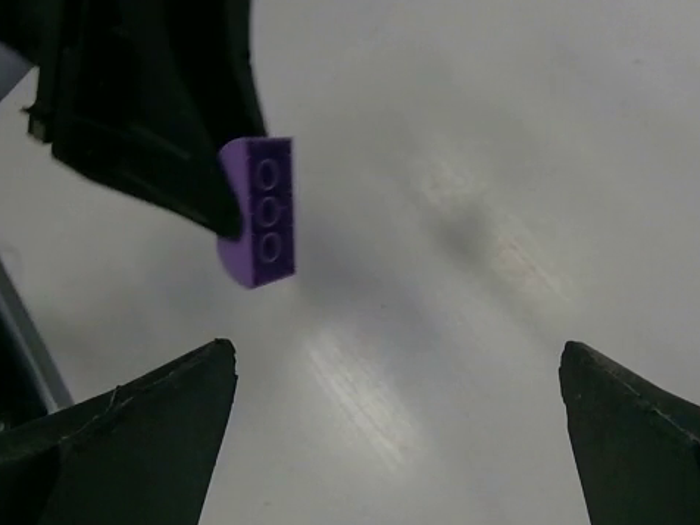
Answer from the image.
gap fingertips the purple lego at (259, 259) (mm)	120
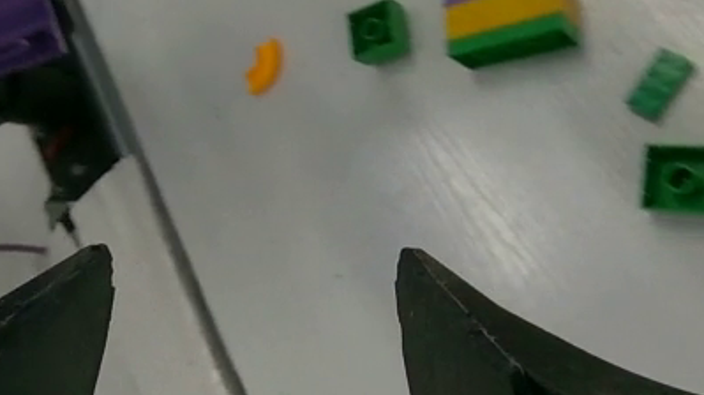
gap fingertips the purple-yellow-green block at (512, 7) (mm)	274
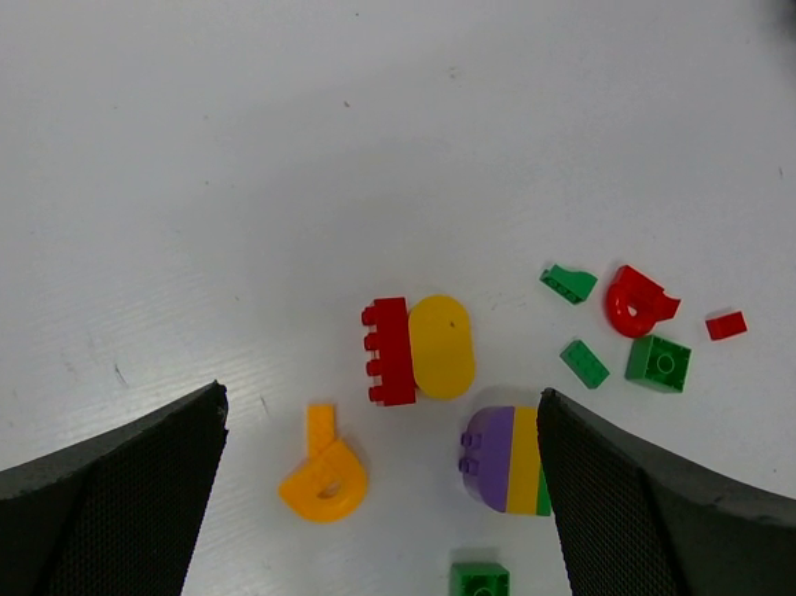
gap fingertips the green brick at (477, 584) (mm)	224
